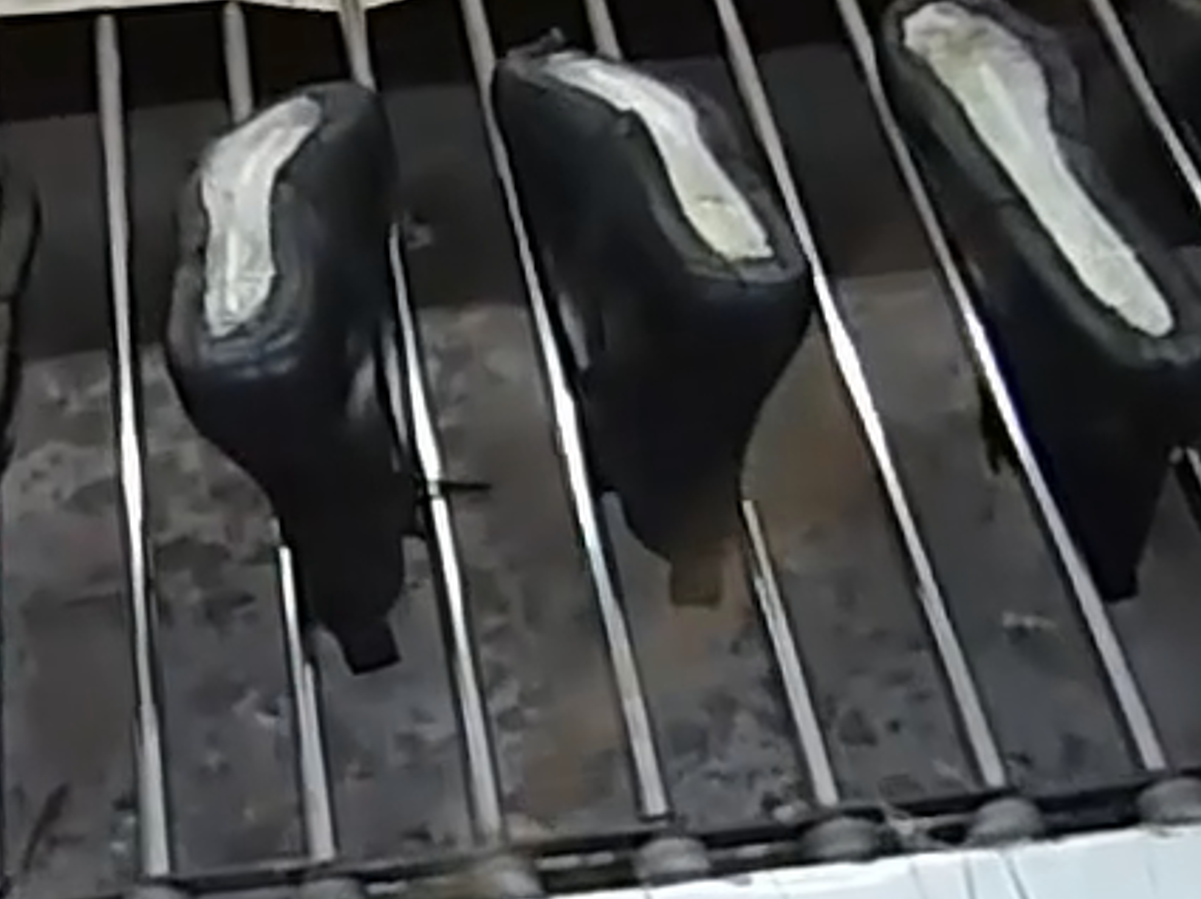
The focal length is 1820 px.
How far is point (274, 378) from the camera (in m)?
0.668
